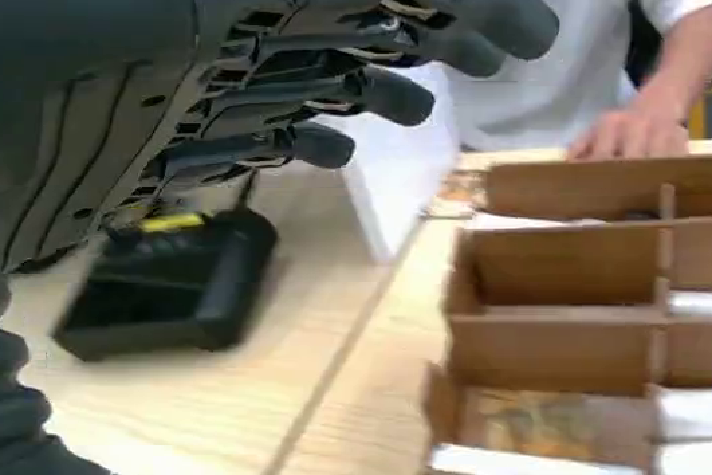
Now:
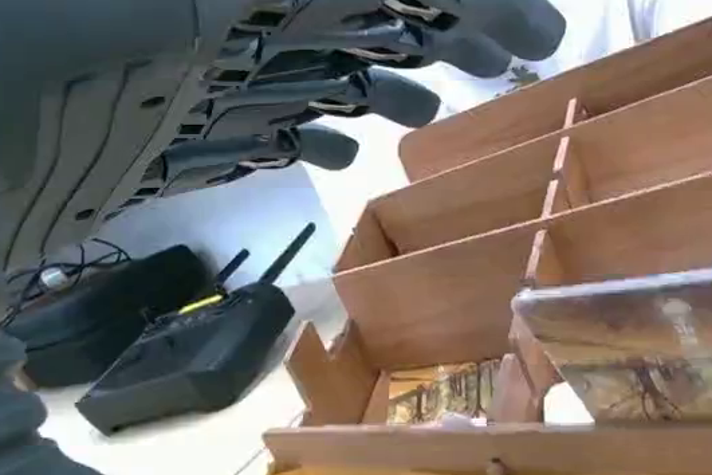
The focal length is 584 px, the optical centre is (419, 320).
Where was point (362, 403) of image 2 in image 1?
[455, 411]
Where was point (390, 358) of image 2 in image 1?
[483, 382]
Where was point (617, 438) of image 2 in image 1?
out of view
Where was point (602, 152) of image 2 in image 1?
[691, 245]
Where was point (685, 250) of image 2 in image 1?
out of view
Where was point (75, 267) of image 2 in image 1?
out of view
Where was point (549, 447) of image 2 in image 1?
out of view
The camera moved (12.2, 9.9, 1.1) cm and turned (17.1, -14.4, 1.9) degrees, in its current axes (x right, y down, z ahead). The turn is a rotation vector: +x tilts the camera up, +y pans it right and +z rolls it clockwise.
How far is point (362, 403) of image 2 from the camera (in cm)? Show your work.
In image 1: (455, 411)
Lens distortion: small
With the camera's turn undone = (455, 411) rotated by (-17.1, 14.4, -1.9) degrees = (628, 612)
Disparity in x = 628 - 362 = 266 px
Pixels from centre = 628 - 419 = 209 px
Depth = (focal length * move right - pixels from centre * move ahead) / disparity = (584 * 12.2 - 209 * 1.1) / 266 = (7124.8 - 229.9) / 266 = 6894.9 / 266 = 25.9 cm
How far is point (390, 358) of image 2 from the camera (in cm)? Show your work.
In image 1: (483, 382)
Lens distortion: small
With the camera's turn undone = (483, 382) rotated by (-17.1, 14.4, -1.9) degrees = (658, 576)
Disparity in x = 658 - 390 = 268 px
Pixels from centre = 658 - 419 = 239 px
Depth = (focal length * move right - pixels from centre * move ahead) / disparity = (584 * 12.2 - 239 * 1.1) / 268 = (7124.8 - 262.9) / 268 = 6861.9 / 268 = 25.6 cm
